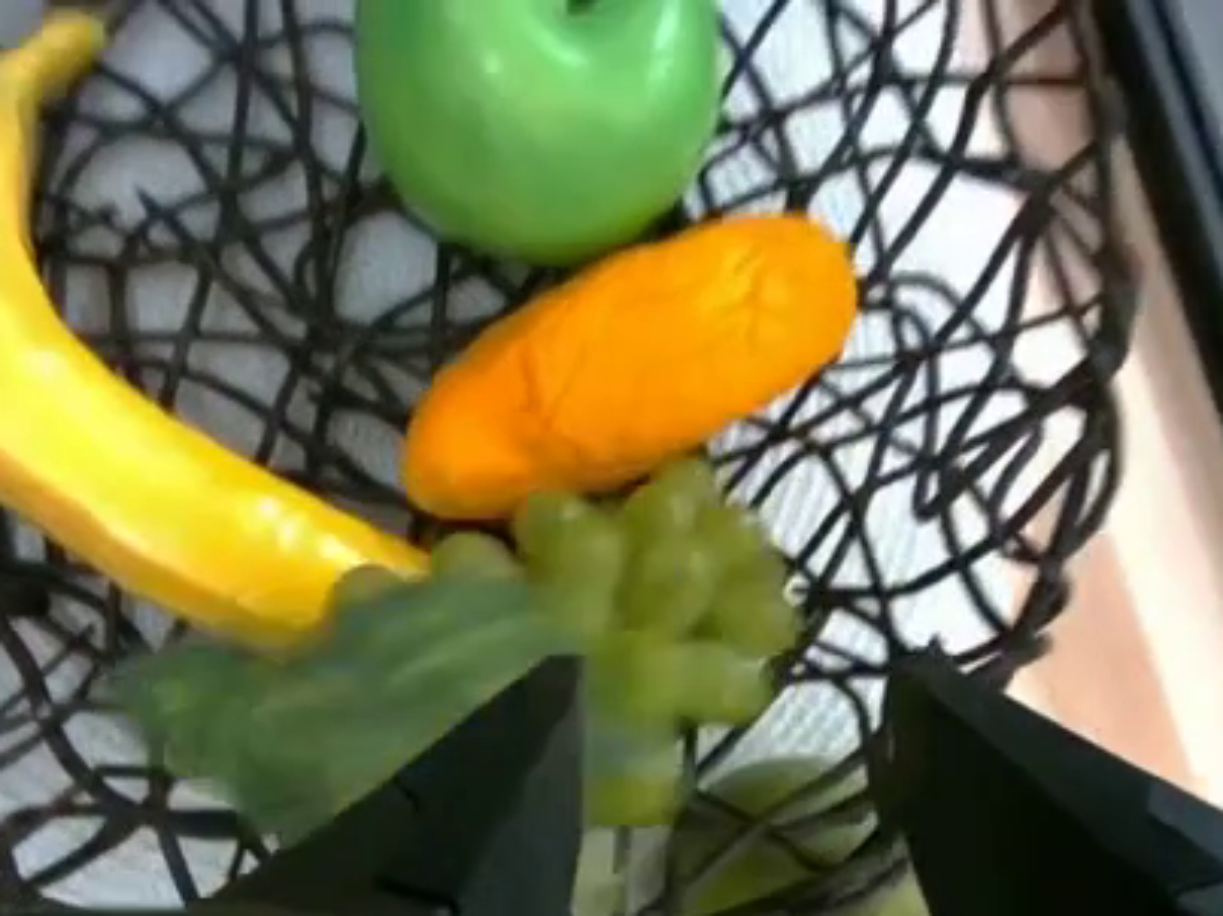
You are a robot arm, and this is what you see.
[request] Suppose the robot is aiming for the leaf but is positioned above the banana by mistake. To fix this, should it move right or left?
[reply] Right.
[request] If the image were rotated 180 degrees, which side of the leaf would the banana be on, left or right?
[reply] Right.
